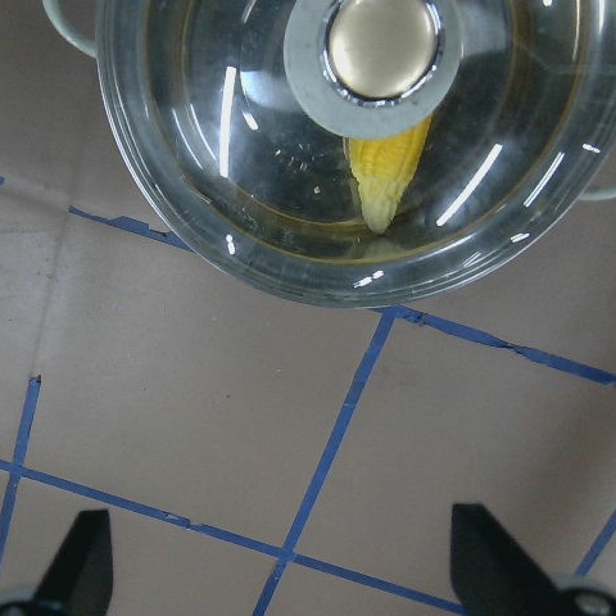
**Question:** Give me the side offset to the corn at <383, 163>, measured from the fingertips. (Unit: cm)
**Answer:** 6.6 cm to the right.

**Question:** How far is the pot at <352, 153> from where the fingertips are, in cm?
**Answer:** 22.3 cm.

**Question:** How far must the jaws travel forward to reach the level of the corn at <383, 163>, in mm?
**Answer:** 168 mm.

